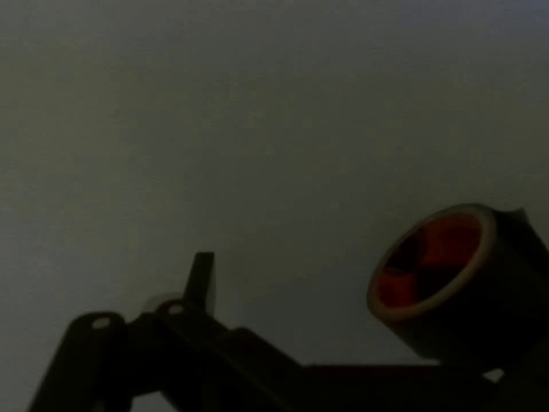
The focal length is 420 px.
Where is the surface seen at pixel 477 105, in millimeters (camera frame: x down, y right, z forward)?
(-33, 67, 143)

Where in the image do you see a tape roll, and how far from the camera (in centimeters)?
(488, 304), 13.1 centimeters

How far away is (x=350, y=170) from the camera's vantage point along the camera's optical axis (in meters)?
0.15

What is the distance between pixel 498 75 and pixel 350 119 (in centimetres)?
4.7

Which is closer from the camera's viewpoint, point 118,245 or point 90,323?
point 90,323

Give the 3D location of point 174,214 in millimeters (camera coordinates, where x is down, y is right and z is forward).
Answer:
(4, -41, 167)

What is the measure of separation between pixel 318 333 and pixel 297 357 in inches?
0.62

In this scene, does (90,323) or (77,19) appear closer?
(90,323)

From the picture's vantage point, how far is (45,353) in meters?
0.20

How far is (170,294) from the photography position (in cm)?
17.9

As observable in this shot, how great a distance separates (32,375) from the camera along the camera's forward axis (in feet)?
0.67

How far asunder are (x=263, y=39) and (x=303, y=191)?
0.06m

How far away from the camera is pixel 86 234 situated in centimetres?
17.5

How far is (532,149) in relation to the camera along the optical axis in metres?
0.14

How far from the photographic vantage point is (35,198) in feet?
0.56

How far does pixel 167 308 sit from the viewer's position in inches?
4.42

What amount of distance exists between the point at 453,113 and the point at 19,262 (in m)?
0.19
